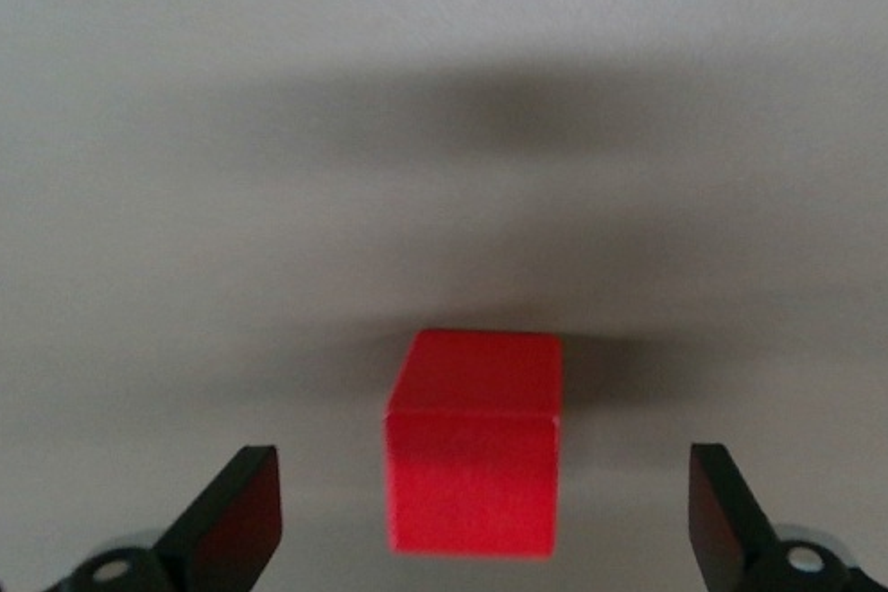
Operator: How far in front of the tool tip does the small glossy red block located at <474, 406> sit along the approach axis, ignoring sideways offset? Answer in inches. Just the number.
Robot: 1.2
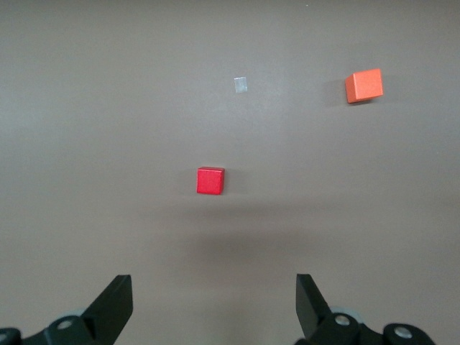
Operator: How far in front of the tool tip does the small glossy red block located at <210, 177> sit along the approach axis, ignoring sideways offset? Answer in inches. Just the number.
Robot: 15.2
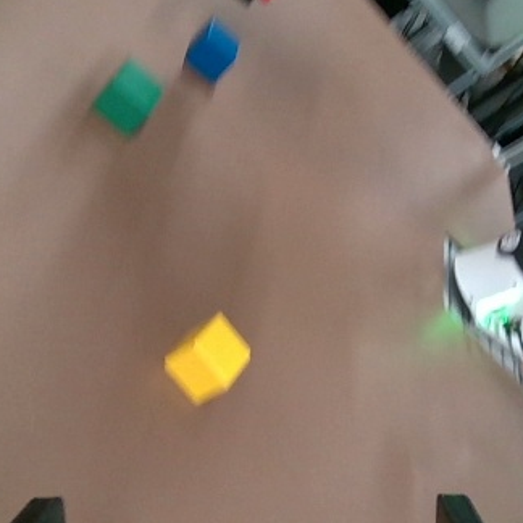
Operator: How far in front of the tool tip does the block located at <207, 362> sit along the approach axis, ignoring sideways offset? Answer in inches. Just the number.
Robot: 15.6
